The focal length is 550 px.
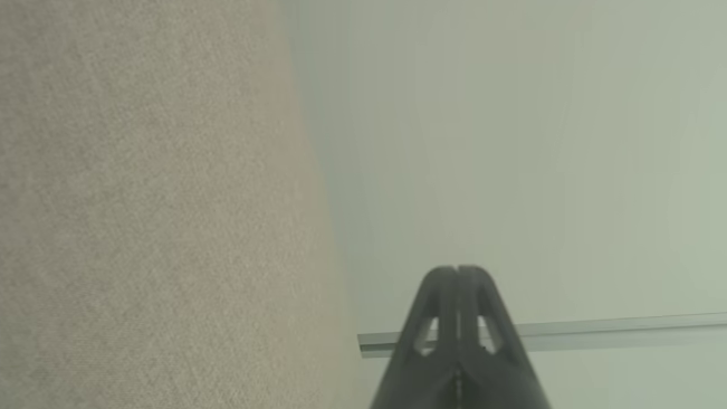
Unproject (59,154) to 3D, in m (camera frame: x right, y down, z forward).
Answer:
(-0.097, -0.016, 0.197)

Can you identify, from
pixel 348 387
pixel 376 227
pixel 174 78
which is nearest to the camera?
pixel 174 78

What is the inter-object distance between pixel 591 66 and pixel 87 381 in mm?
531

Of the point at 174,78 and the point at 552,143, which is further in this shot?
the point at 552,143

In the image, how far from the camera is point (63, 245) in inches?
7.66

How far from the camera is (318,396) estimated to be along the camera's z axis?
1.376ft

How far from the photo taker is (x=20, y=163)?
18.2 centimetres

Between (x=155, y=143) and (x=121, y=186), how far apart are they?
3.1 centimetres

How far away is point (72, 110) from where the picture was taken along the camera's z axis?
0.204 m

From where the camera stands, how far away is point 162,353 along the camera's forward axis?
234 millimetres

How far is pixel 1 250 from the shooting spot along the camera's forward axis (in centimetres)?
17.4

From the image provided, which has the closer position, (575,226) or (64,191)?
(64,191)

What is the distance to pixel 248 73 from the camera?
357 mm

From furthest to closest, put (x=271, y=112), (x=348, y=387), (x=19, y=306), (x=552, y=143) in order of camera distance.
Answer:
(x=552, y=143), (x=348, y=387), (x=271, y=112), (x=19, y=306)

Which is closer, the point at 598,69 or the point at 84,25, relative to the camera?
the point at 84,25

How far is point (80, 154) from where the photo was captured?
0.206 meters

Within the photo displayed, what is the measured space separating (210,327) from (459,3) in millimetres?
430

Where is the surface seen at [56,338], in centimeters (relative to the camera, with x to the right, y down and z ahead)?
(-9.6, 4.3, 18.7)

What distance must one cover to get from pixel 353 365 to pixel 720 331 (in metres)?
0.484

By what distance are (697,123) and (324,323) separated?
444 millimetres

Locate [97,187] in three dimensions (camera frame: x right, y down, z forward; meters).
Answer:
(-0.092, -0.005, 0.211)

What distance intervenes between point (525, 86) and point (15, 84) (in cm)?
49.8

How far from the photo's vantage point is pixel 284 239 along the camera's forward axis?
1.260 ft
